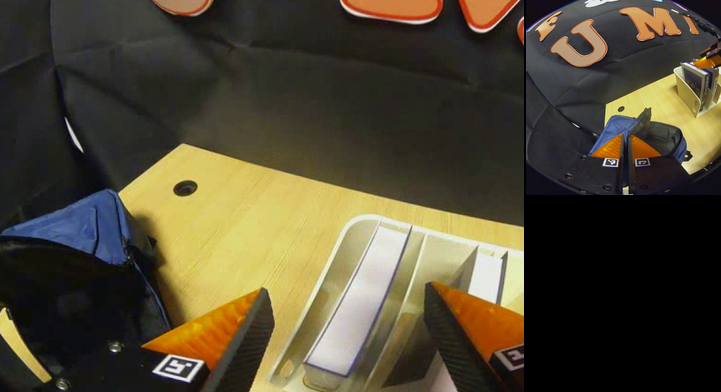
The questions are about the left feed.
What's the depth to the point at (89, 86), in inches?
23.8 in

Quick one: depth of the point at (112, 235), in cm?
41.3 cm

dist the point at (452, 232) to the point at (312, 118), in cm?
35.1 cm

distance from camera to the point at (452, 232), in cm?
47.1 cm

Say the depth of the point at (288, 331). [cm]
38.4 cm

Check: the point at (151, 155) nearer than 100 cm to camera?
yes

